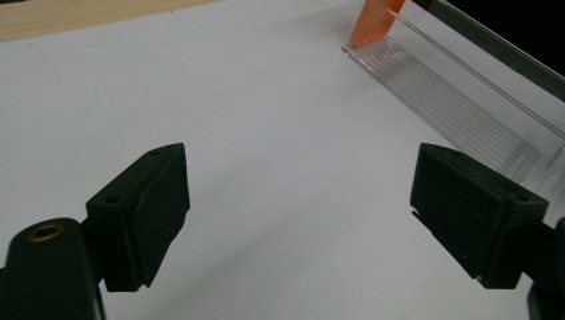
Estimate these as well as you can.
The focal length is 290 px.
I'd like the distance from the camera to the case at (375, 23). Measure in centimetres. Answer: about 36 cm
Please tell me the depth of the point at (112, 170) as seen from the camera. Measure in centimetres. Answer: about 22 cm
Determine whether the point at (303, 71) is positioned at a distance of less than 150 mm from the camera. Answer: nope
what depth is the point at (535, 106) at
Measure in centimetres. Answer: about 39 cm
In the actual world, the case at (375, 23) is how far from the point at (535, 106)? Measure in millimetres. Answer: about 251 mm
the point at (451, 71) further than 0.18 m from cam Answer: yep
